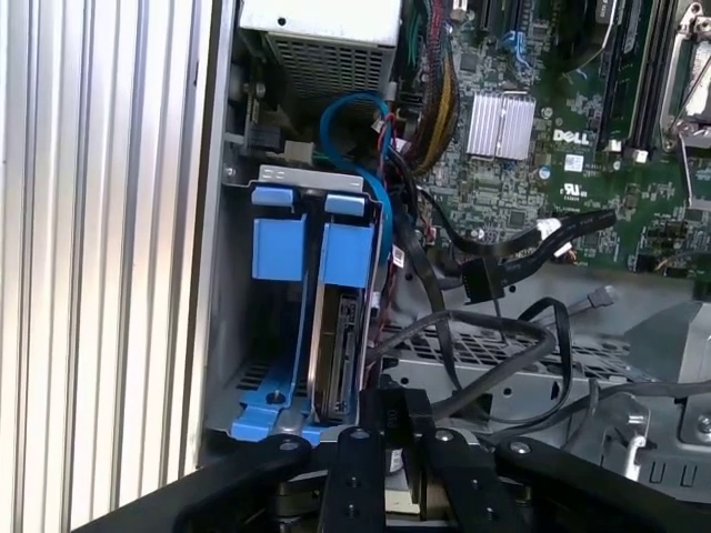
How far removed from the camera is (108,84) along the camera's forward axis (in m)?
0.33

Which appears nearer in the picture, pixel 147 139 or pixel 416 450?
pixel 416 450

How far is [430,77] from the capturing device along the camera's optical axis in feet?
0.78

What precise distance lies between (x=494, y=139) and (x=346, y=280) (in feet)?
0.60

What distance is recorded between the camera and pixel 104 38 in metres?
0.33

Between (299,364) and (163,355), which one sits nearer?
(299,364)

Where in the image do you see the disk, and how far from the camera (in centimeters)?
(339,334), 19.8 centimeters

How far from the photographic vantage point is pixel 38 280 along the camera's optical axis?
1.133 feet

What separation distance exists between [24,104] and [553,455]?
0.41 metres

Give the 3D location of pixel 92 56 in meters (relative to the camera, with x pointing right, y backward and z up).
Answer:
(-0.198, -0.327, 0.162)

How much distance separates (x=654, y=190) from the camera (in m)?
0.32

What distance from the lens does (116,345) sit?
0.35m

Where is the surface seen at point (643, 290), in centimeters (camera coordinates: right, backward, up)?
(22.2, -33.6, -1.4)

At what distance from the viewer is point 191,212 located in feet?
1.11

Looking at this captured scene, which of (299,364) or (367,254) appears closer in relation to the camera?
(367,254)

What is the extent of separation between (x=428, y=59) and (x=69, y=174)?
0.925ft

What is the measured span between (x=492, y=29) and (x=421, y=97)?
0.229ft

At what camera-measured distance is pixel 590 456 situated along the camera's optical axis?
0.23 metres
